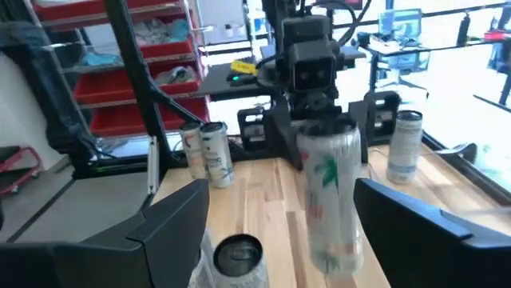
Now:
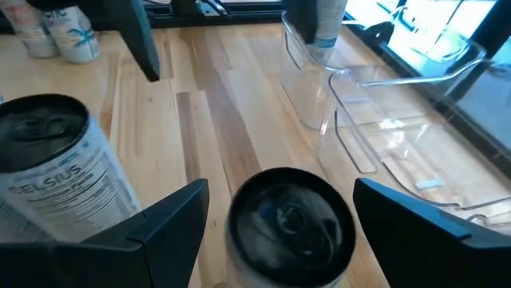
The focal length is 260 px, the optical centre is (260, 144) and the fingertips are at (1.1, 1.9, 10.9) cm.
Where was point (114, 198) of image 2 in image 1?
out of view
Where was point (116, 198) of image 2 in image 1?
out of view
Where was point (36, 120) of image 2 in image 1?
[241, 249]
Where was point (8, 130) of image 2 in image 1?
[230, 253]
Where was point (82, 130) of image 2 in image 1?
[261, 257]
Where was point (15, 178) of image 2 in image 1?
[234, 280]
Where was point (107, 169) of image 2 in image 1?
[266, 278]
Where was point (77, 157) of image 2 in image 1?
[258, 271]
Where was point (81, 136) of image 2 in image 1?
[260, 261]
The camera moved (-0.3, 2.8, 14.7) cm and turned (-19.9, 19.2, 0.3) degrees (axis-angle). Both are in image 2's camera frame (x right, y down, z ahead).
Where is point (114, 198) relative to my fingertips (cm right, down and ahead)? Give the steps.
Match in image 1: out of view, so can't triangulate
Depth by eye ≈ 16.2 cm
Right of the camera = (x - centre x) × depth / focal length = (114 - 260) × 16.2 / 260 = -9.1 cm
Down from the camera = (y - centre y) × depth / focal length = (198 - 144) × 16.2 / 260 = 3.4 cm
Offset = (right, down, depth) - fingertips = (-9.1, 3.4, 16.2) - (1.1, 1.9, 10.9) = (-10.2, 1.5, 5.3) cm
Is that point where the fingertips would close? no
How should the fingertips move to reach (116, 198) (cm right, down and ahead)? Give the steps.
Match in image 1: out of view, so can't triangulate
Depth by eye ≈ 16.3 cm
Right of the camera = (x - centre x) × depth / focal length = (116 - 260) × 16.3 / 260 = -9.0 cm
Down from the camera = (y - centre y) × depth / focal length = (198 - 144) × 16.3 / 260 = 3.4 cm
Offset = (right, down, depth) - fingertips = (-9.0, 3.4, 16.3) - (1.1, 1.9, 10.9) = (-10.1, 1.5, 5.4) cm
Is that point where the fingertips would close? no
